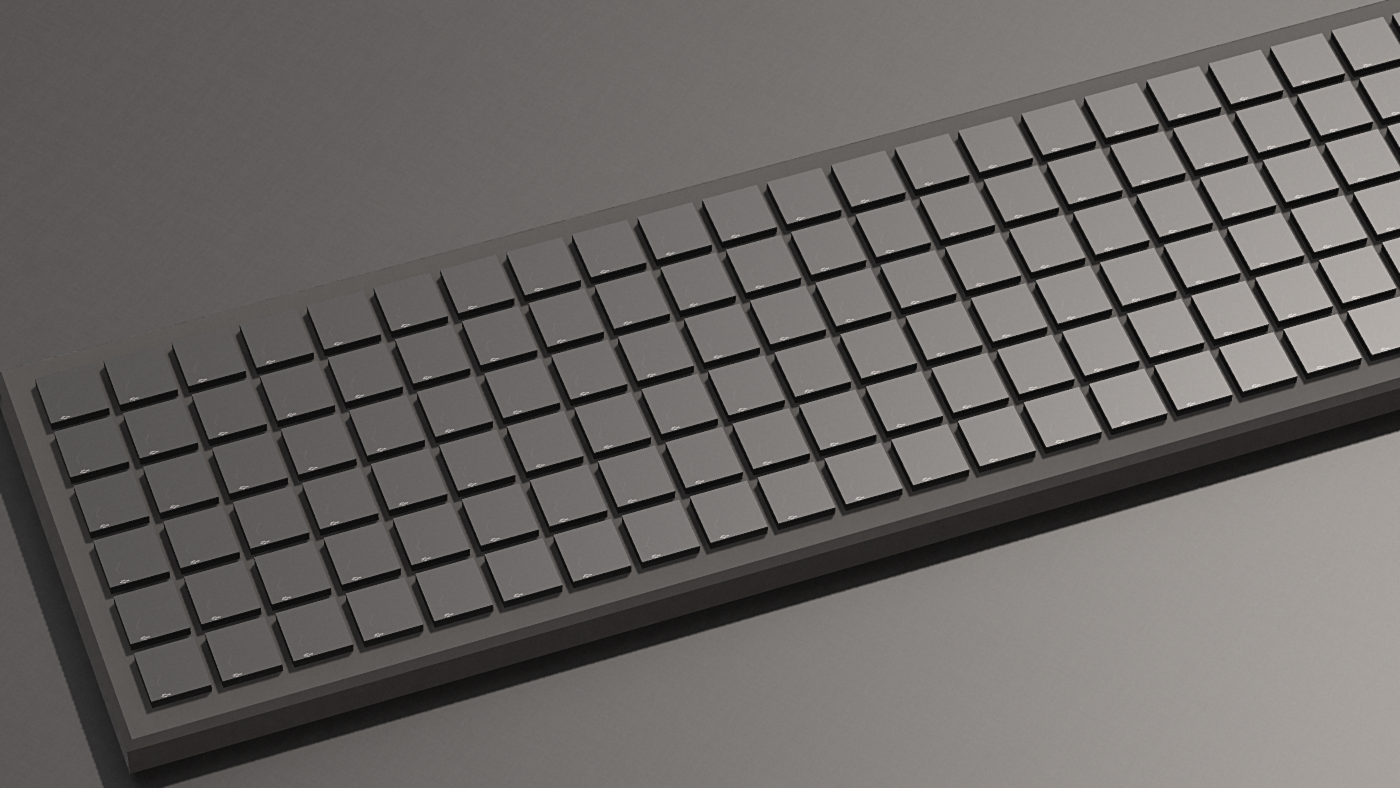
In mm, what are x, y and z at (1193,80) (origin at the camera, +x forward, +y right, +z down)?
(1459, 139, -88)

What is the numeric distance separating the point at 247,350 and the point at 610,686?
141 millimetres

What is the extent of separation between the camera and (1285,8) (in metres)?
1.50

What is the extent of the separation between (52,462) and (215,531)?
51mm

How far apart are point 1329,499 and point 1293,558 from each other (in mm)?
23

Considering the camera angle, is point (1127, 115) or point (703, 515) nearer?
point (703, 515)

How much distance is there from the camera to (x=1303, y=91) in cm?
146.1

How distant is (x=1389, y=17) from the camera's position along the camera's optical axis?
4.853 ft

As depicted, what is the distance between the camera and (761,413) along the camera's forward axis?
1.39 meters

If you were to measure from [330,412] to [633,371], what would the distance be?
82 millimetres

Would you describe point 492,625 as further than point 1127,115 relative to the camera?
No

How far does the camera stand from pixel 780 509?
1365mm

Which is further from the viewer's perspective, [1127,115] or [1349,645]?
[1127,115]

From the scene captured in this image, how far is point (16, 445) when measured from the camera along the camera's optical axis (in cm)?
138.6

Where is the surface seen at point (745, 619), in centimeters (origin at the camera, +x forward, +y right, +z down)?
(136.4, 1.2, 5.9)

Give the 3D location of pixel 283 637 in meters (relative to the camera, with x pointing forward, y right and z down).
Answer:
(1.339, -0.108, 0.063)

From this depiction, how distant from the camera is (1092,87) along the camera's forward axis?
146.1cm

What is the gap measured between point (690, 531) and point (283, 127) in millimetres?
192

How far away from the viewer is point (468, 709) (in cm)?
134.5

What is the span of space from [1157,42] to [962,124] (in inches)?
2.93

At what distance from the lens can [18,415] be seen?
1.38 m
